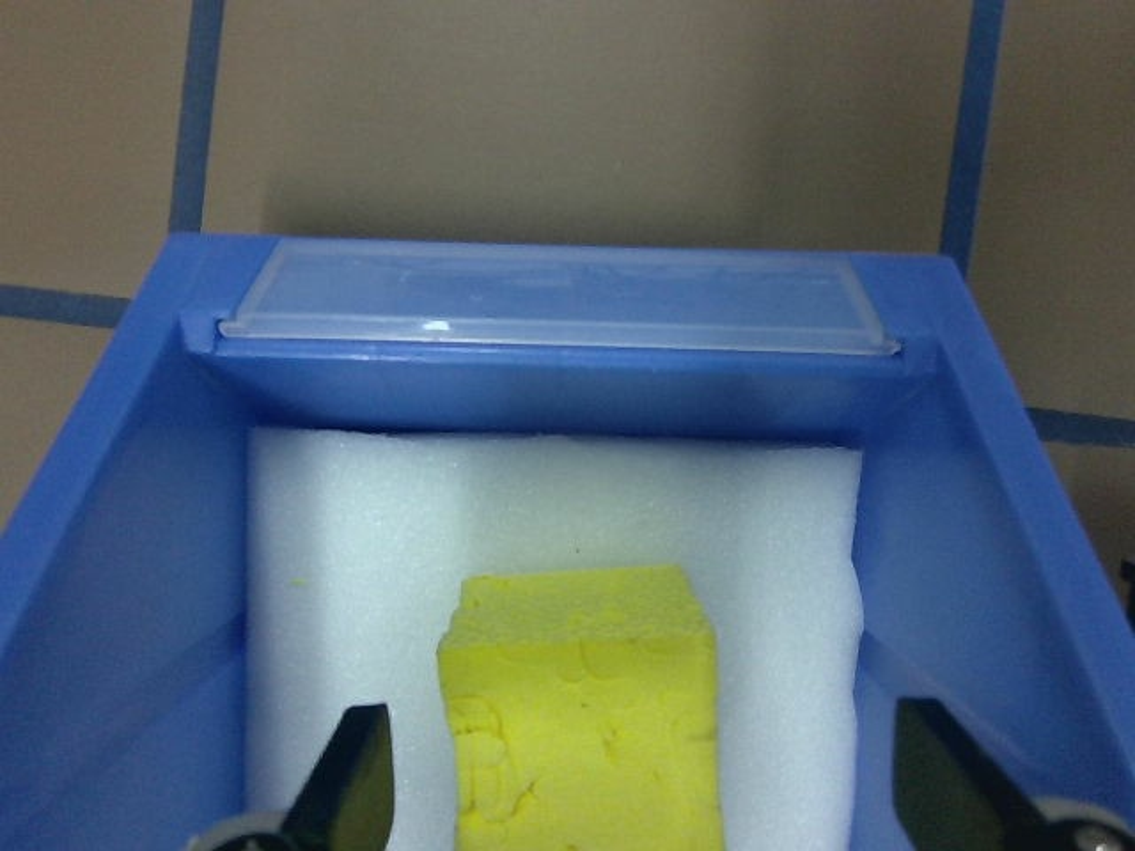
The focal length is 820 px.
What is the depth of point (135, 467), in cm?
17.2
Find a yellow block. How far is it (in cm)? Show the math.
Location: (586, 710)
Opposite edges: (447, 716), (715, 707)
Apparent size = √((715 − 447)² + (716 − 707)²) = 268 px
Actual size ≈ 5.5 cm
Distance = focal length × actual size ÷ apparent size = 820 × 5.5 ÷ 268 = 16.8 cm
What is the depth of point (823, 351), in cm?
19.0
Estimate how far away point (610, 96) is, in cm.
25.3
